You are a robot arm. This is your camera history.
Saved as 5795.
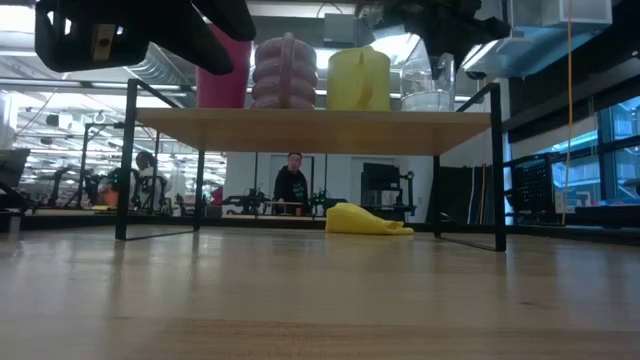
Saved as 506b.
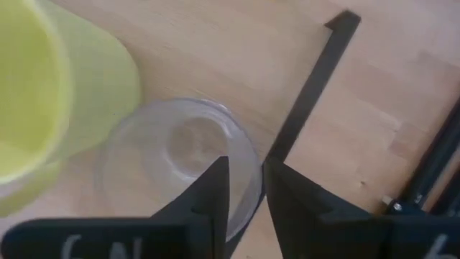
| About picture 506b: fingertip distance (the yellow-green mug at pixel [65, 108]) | 8.3 cm |
